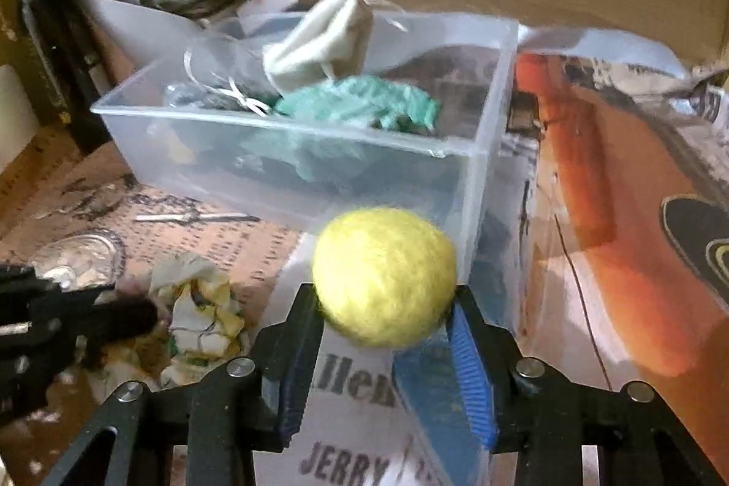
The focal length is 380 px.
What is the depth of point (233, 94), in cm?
20.3
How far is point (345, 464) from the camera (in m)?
0.110
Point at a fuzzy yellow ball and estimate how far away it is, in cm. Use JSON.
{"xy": [383, 277], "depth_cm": 9.5}
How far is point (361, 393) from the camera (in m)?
0.132
